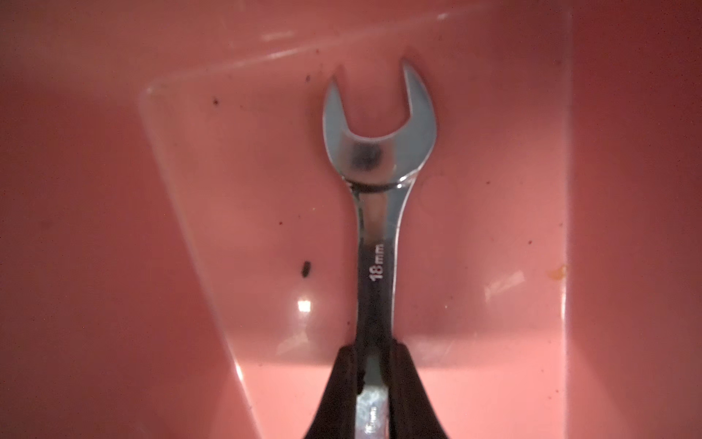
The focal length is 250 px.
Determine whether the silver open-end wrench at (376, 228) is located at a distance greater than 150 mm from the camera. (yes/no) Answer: no
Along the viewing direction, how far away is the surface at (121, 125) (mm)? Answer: 73 mm
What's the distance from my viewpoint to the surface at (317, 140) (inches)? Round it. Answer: 3 in
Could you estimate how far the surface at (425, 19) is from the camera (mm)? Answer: 68 mm
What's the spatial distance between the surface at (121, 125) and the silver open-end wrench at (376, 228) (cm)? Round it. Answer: 8 cm
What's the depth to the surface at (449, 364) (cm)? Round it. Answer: 10 cm
